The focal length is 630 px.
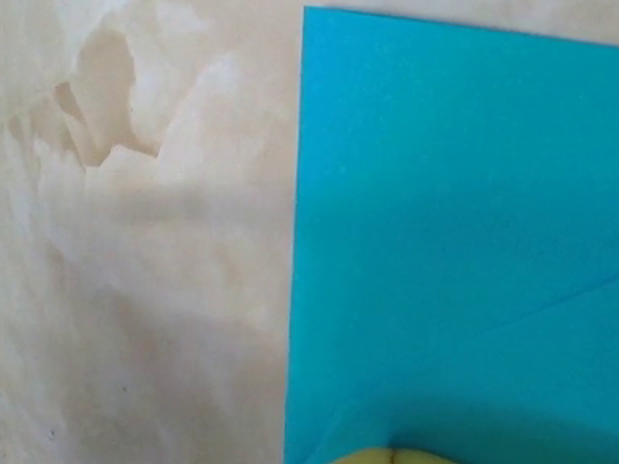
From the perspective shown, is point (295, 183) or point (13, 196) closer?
point (295, 183)

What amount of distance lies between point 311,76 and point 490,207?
0.033 m

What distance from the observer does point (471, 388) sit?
7.8 centimetres

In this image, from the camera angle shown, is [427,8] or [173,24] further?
[173,24]

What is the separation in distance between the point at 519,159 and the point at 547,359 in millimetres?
23

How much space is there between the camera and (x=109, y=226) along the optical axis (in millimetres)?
151

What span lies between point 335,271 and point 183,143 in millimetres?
44

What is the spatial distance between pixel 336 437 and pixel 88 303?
0.094 metres

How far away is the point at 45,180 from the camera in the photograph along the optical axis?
175 mm

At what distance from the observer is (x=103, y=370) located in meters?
0.172

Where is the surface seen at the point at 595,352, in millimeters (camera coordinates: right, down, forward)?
(31, 13, 65)

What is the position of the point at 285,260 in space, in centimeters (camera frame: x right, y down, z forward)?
(-0.4, 0.5, 10.4)

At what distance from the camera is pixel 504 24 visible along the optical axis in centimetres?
6.7

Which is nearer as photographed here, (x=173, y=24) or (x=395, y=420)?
(x=395, y=420)

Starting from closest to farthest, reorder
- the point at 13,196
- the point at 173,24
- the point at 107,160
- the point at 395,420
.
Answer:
1. the point at 395,420
2. the point at 173,24
3. the point at 107,160
4. the point at 13,196

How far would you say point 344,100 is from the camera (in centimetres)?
8.5

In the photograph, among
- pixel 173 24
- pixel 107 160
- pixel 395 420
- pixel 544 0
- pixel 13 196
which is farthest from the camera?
pixel 13 196

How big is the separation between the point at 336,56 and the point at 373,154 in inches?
0.56

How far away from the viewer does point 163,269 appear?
13.6 centimetres

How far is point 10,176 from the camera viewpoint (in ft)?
0.637

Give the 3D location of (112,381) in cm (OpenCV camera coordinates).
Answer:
(-5.1, 3.9, 17.0)

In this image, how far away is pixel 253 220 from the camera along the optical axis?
0.109 m
